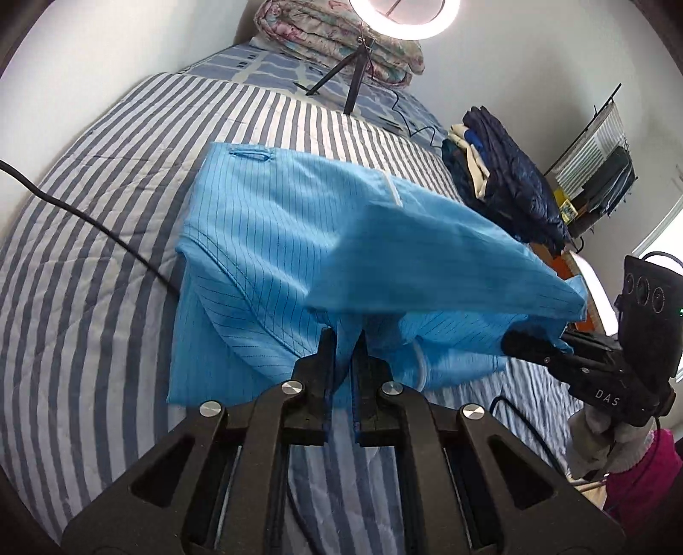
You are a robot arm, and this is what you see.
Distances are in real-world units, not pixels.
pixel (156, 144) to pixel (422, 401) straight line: 32.5 cm
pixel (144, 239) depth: 15.9 cm
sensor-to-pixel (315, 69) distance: 72.7 cm
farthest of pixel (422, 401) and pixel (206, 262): Pixel (206, 262)
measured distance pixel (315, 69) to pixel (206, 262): 92.2 cm
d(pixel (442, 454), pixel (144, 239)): 21.7 cm
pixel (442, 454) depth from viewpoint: 4.8 cm
